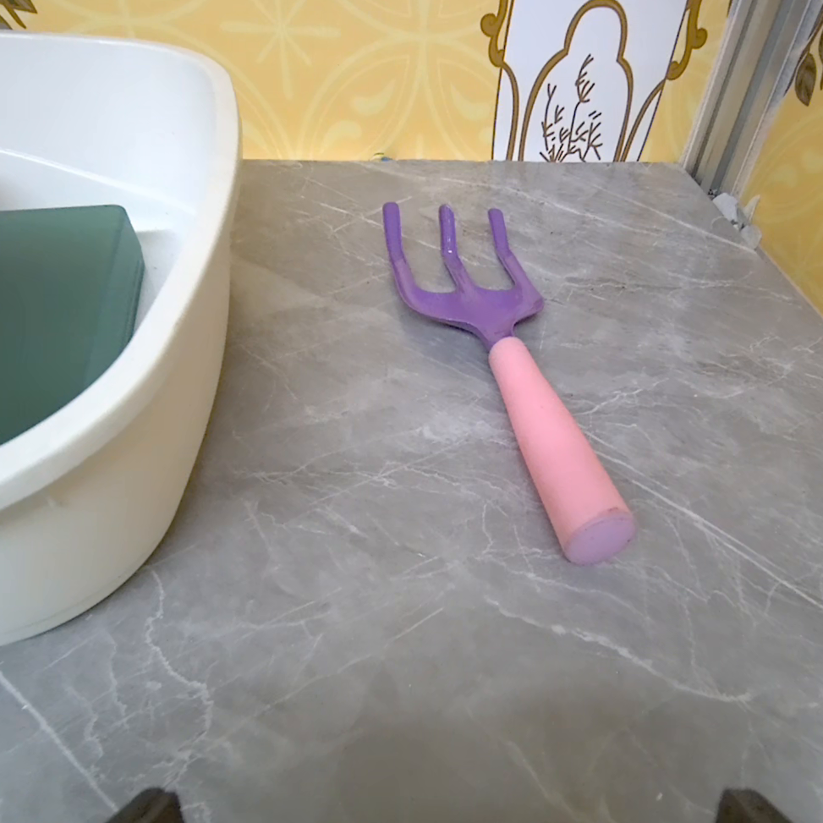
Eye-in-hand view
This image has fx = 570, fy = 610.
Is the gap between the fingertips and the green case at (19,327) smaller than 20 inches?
Yes.
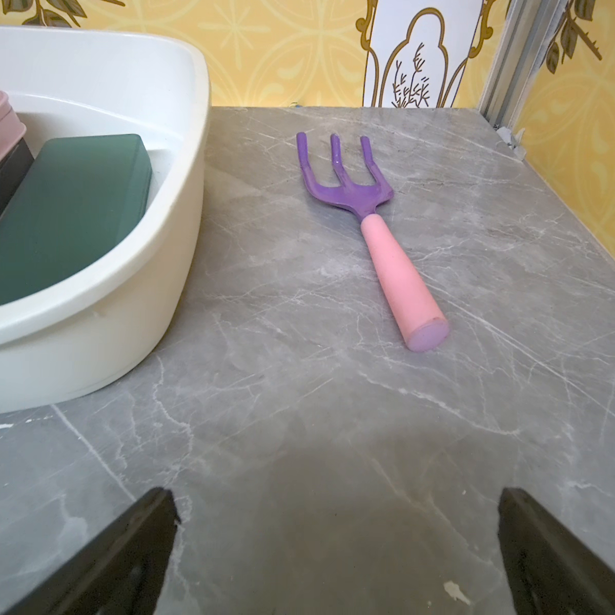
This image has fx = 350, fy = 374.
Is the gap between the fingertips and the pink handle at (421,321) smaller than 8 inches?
Yes.
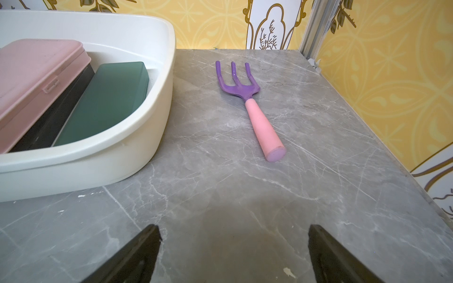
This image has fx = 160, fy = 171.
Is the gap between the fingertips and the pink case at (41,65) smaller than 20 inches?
Yes.
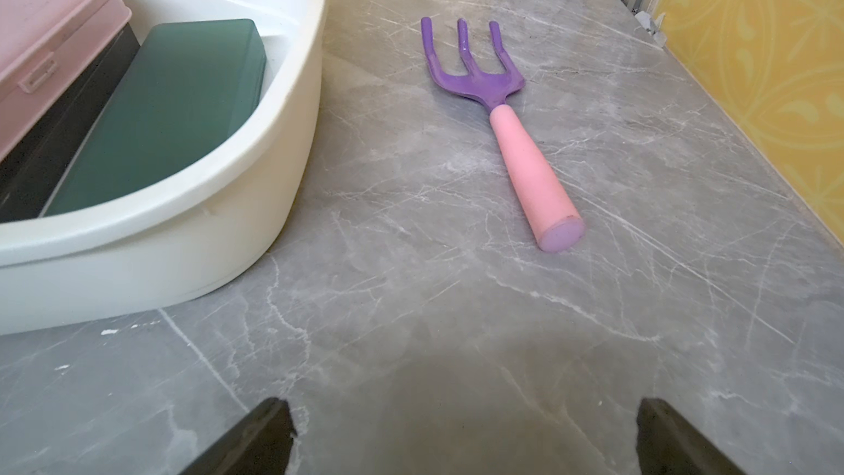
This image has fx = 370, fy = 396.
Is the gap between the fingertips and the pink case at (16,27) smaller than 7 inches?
No.
